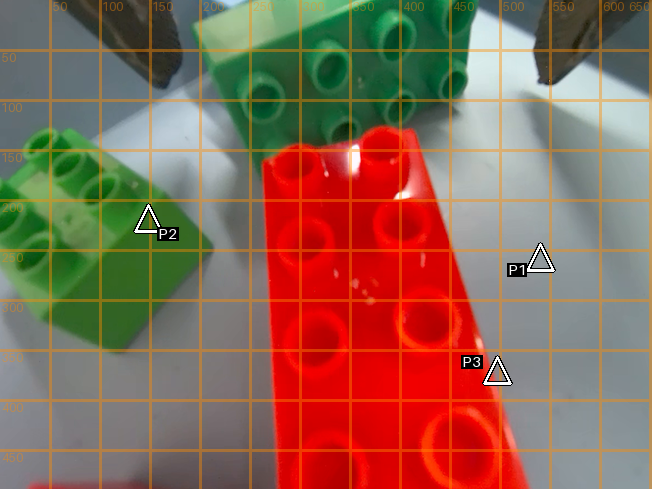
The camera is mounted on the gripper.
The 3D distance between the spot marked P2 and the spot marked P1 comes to 8.2 cm.
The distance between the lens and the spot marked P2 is 8.0 cm.
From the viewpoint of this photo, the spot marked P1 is 7.6 cm away.
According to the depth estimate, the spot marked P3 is 6.6 cm from the camera.
